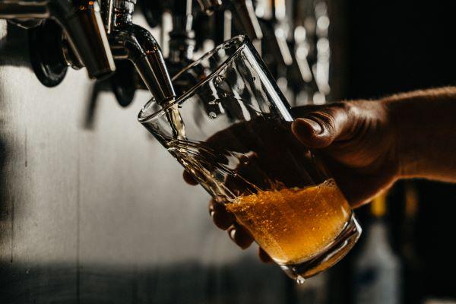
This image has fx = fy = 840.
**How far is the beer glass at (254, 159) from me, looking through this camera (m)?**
About 0.51 meters from the camera.

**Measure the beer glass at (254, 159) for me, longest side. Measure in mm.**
150 millimeters or so.

